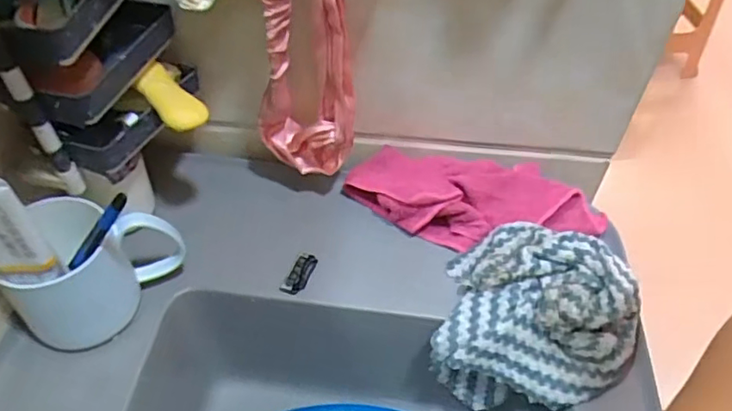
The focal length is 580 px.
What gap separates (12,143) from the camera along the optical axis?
42.6 centimetres

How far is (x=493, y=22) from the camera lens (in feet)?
1.519

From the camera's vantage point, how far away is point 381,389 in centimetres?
55.8

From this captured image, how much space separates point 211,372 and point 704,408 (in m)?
0.406

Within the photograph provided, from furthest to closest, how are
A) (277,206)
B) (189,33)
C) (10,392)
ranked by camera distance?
(277,206) > (189,33) > (10,392)

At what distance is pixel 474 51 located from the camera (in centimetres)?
48.4

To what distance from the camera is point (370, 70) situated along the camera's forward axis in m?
0.517

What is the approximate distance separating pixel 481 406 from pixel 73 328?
34.5 cm

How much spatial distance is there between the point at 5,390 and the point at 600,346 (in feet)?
1.453

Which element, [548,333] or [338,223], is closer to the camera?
[548,333]

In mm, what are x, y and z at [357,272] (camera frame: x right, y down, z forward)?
(-7, 59, 515)

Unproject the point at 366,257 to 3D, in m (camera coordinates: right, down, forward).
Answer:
(0.000, 0.047, 0.529)

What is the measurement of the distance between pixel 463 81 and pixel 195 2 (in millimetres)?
232

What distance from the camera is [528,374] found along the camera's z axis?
459 mm

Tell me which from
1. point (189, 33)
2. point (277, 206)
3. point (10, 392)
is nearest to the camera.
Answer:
point (10, 392)

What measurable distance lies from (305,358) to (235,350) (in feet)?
0.211

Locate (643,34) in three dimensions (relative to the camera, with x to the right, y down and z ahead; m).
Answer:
(0.221, -0.136, 0.463)

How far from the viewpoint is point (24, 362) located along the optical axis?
0.443 m

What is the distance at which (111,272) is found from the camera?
16.75 inches

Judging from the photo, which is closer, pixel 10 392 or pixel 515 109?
pixel 10 392

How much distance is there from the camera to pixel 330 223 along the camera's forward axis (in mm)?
559

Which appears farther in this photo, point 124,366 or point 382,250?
point 382,250

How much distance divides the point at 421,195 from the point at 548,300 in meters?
0.139
